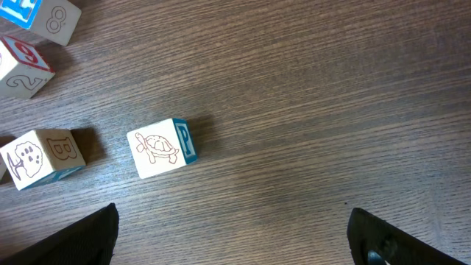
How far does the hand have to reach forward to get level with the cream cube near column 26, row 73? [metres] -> Around 0.092 metres to go.
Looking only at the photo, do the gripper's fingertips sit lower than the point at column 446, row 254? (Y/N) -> N.
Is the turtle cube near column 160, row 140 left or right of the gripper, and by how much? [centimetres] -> From here, 4.3 centimetres to the left.
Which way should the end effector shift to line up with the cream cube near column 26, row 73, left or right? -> For the cream cube near column 26, row 73, it's left.
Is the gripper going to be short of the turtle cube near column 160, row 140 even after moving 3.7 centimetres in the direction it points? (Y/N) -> Y
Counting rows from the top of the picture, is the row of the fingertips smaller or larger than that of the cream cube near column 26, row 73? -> The row number is larger for the fingertips.
